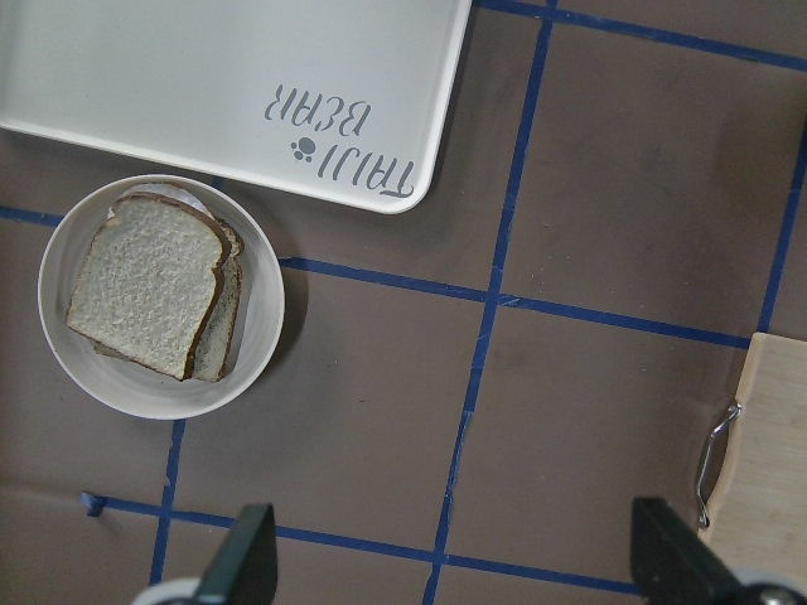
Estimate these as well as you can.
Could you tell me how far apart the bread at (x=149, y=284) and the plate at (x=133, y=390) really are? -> 10.3 centimeters
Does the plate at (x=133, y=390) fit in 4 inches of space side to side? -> no
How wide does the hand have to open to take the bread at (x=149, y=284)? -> 10.5 centimeters
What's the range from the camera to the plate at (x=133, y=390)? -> 49.4 centimeters
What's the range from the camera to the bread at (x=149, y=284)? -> 45.4 centimeters
